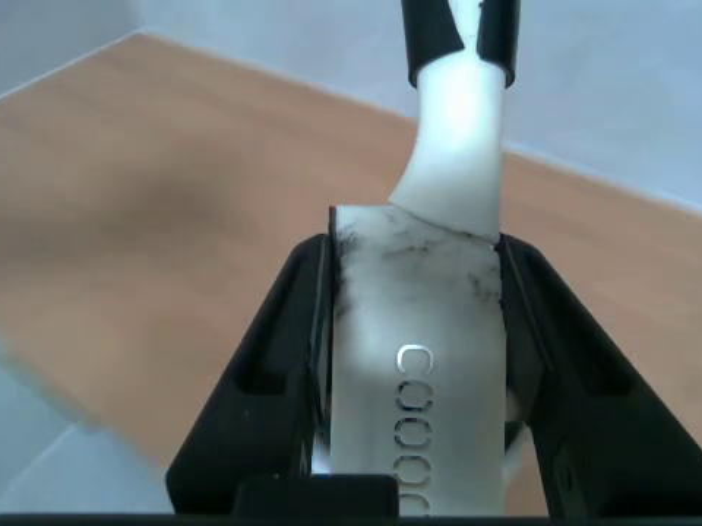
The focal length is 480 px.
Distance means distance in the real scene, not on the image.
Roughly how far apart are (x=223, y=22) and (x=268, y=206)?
0.46m

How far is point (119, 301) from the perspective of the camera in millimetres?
596

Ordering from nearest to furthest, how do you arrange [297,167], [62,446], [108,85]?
[297,167], [108,85], [62,446]

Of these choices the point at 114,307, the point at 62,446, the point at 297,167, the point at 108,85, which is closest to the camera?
the point at 114,307

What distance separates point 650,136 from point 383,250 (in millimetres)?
566

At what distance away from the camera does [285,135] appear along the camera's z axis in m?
0.82

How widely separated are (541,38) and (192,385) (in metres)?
0.57

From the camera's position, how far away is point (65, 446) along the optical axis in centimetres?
130.0

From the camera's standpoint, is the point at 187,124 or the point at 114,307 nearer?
the point at 114,307

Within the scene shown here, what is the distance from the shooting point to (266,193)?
0.71 metres

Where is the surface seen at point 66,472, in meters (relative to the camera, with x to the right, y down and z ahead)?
(-0.739, 0.547, 1.282)

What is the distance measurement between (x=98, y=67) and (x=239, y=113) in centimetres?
34.0

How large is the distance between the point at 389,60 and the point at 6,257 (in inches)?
23.99

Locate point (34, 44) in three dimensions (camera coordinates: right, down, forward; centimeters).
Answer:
(-56.6, -39.2, 88.4)

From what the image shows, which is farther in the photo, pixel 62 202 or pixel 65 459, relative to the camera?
pixel 65 459

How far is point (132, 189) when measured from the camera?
0.75 meters

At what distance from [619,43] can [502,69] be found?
18.90 inches

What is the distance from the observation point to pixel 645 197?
1.986 ft

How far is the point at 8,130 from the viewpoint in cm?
90.0

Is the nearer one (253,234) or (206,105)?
(253,234)

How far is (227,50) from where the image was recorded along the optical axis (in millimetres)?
969

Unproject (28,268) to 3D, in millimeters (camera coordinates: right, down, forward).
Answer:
(-423, 7, 650)

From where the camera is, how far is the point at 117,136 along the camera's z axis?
0.85m
